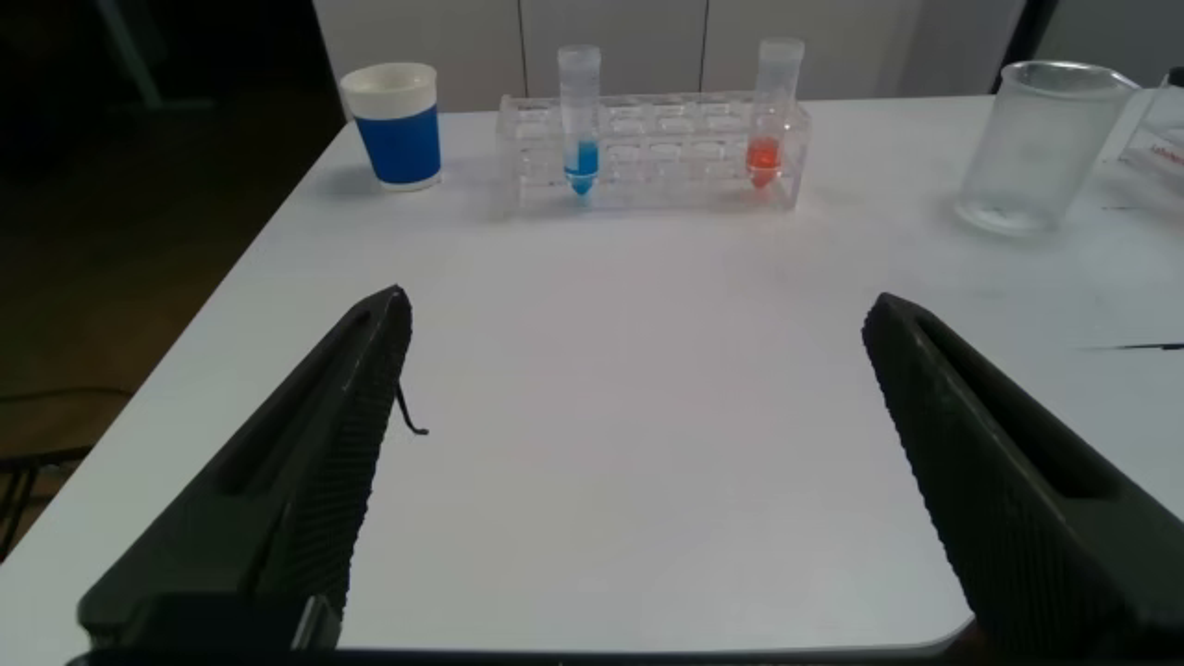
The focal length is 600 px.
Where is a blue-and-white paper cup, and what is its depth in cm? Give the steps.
Location: (389, 132)
Endpoints: (387, 63), (394, 189)
Size in the image = √((394 − 387)² + (189 − 63)²) = 126 px
Real size ≈ 10.7 cm
Distance from the camera = focal length × real size / size in the image = 600 × 10.7 / 126 = 51.0 cm
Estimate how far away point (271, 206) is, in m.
2.084
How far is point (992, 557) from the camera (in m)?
0.079
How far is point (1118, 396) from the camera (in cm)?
32.3
